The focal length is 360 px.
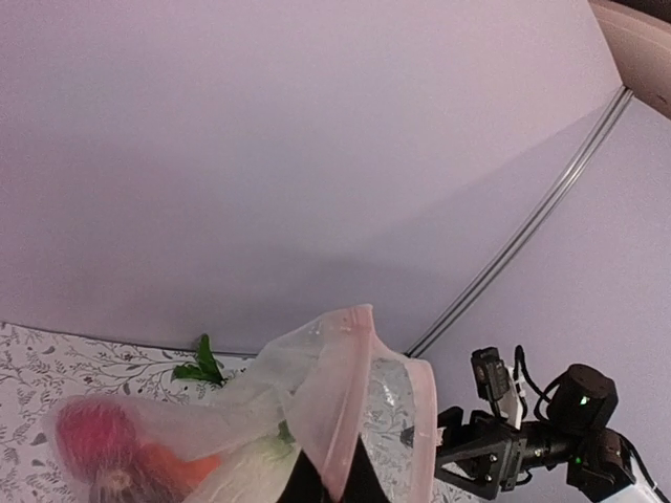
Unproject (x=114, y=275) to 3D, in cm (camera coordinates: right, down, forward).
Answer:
(-34.0, 4.4, 48.8)

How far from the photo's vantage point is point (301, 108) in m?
0.424

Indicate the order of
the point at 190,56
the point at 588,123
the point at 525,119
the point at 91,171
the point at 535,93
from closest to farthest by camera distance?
the point at 190,56
the point at 91,171
the point at 535,93
the point at 525,119
the point at 588,123

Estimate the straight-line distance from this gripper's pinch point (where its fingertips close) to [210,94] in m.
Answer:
0.386

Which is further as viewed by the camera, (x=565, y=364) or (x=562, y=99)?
(x=565, y=364)

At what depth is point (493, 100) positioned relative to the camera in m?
0.510

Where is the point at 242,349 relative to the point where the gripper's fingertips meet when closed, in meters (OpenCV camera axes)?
(-0.191, 0.167, 0.632)

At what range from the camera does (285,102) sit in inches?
16.22

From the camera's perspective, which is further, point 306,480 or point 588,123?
point 588,123

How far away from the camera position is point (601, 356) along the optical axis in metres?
0.594

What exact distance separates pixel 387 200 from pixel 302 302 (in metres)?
0.258

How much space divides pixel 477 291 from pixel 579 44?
64.2cm

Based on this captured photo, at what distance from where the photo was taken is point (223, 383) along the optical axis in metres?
0.622

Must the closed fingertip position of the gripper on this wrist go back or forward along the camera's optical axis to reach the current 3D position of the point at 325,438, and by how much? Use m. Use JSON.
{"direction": "back", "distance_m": 0.017}

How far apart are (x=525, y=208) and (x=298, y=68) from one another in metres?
0.620

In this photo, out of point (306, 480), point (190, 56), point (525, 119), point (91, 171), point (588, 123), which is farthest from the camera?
point (588, 123)

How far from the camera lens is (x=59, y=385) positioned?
1.456ft

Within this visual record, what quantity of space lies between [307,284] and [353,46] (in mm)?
417

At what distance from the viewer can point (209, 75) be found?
1.170 feet

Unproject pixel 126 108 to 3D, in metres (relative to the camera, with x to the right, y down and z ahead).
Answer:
(-0.236, -0.159, 0.343)

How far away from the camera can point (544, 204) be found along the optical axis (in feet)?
2.472

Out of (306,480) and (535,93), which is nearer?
(306,480)

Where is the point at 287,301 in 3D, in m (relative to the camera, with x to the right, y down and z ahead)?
(-0.084, 0.103, 0.670)

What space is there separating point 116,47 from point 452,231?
654 mm

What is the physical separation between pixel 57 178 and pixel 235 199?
0.820 feet

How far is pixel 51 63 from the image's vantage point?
0.883ft

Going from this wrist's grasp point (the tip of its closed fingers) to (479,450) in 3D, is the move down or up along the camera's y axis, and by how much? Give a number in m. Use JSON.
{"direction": "down", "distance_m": 0.131}
